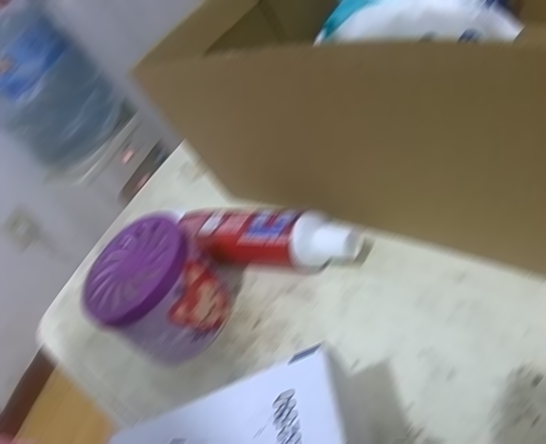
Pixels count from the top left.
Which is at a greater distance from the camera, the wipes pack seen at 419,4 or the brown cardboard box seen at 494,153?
Farther: the wipes pack
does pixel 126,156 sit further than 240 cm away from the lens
nope
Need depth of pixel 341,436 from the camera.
11 cm.
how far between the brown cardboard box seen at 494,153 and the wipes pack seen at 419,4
It comes to 16 cm.
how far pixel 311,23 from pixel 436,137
I get 21 cm.
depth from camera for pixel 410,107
It's 17 cm away.
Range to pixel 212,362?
The depth is 25 cm.
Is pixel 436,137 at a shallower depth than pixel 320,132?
yep
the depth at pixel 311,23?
It's 35 cm away.
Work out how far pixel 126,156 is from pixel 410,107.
Around 105 cm, point to point.
